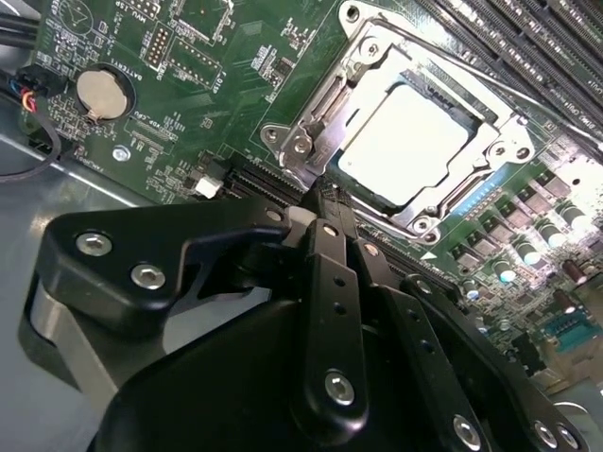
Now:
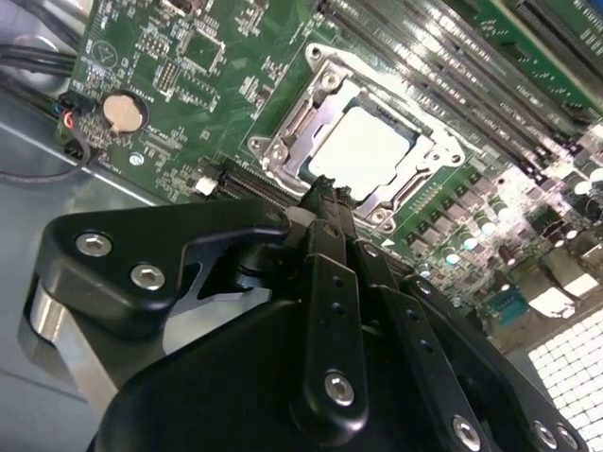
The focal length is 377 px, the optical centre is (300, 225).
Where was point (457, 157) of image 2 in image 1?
[525, 151]
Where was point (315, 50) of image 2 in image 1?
[352, 10]
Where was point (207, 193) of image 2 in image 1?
[210, 196]
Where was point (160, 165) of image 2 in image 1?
[151, 162]
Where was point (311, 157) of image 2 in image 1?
[342, 151]
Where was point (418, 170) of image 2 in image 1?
[475, 168]
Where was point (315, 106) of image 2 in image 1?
[349, 84]
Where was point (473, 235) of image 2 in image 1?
[535, 248]
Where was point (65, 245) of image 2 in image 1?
on the gripper
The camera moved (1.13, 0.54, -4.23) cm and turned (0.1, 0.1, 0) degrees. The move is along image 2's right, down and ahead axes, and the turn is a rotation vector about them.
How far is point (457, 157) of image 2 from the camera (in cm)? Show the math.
In image 1: (525, 151)
Lens distortion: small
Without the rotation = (525, 151) rotated by (-0.1, -0.1, 0) degrees = (524, 152)
Parallax in x = 524 - 457 = 67 px
Pixels from centre = 524 - 300 = 224 px
Depth = (focal length * move right - pixels from centre * move ahead) / parallax = (377 * 1.13 - 224 * (-4.23)) / 67 = (426.01 - (-947.52)) / 67 = 1373.53 / 67 = 20.5 cm
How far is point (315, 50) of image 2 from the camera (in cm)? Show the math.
In image 1: (352, 10)
Lens distortion: small
Without the rotation = (352, 10) rotated by (-0.1, -0.1, 0) degrees = (351, 11)
Parallax in y = 11 - 50 = -39 px
Pixels from centre = 11 - 225 = -214 px
Depth = (focal length * move down - pixels from centre * move ahead) / parallax = (377 * 0.54 - (-214) * (-4.23)) / (-39) = (203.58 - 905.22) / (-39) = -701.64 / (-39) = 18.0 cm
